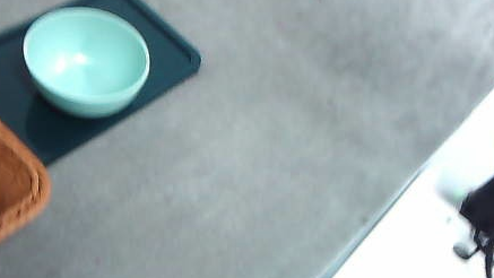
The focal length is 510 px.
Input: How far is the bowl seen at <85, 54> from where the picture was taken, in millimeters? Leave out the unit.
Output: 552
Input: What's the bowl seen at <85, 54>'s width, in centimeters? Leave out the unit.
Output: 11.8
